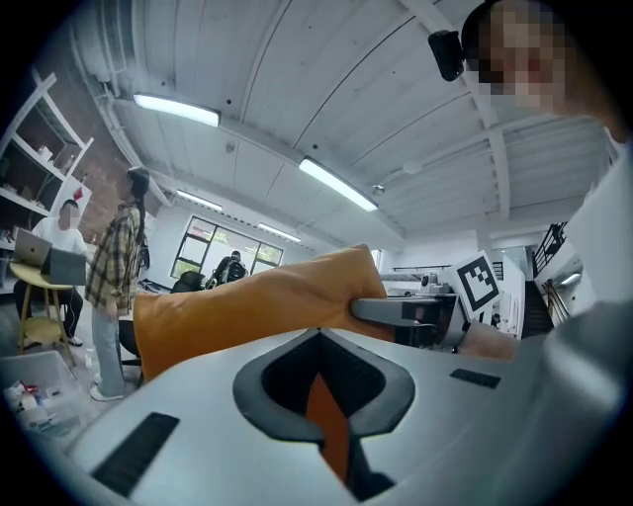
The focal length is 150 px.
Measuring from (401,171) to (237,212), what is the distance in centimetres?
436.1

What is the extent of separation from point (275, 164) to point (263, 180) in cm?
54.6

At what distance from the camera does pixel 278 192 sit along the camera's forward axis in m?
2.803

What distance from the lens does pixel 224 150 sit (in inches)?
74.68

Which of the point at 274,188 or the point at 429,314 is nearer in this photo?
the point at 429,314

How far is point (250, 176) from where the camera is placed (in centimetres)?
246.9

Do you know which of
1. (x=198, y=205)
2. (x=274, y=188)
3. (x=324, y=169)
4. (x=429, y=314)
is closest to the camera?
(x=429, y=314)

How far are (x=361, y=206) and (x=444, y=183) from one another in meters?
1.223

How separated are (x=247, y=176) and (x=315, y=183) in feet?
4.252

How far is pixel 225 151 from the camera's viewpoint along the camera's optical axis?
6.286ft

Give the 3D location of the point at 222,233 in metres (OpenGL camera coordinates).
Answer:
(-3.391, 0.719, -4.840)

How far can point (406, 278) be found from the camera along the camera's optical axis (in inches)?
97.52

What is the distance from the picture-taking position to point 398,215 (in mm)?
2577

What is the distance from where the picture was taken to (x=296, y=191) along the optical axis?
2.657m

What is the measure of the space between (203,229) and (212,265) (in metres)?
1.315

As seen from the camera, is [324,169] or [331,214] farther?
[331,214]

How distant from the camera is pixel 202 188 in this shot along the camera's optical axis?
2.721 m

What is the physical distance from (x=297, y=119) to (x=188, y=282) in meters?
2.128

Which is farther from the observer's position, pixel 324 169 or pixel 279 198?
pixel 279 198

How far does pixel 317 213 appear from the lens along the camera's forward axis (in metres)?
3.294

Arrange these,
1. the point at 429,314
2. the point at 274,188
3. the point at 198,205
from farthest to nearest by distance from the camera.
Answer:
the point at 198,205, the point at 274,188, the point at 429,314

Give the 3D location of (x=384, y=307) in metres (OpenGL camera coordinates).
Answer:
(0.077, -0.062, -0.156)

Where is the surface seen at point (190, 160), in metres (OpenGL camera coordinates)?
(-2.463, 1.826, -2.122)
